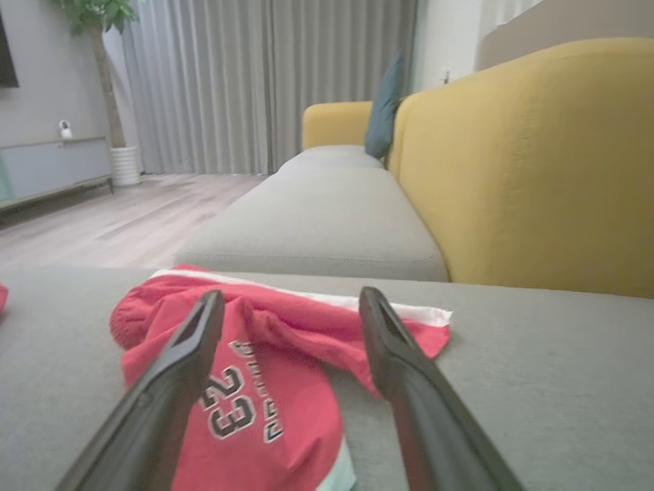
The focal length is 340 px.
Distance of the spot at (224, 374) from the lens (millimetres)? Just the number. 184
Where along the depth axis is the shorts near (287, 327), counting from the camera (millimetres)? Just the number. 243
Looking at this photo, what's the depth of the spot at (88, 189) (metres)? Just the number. 3.024
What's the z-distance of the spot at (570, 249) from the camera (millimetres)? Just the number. 532
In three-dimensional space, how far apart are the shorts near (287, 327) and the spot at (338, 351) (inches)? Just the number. 1.6
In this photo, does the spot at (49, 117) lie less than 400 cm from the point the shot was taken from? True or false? true
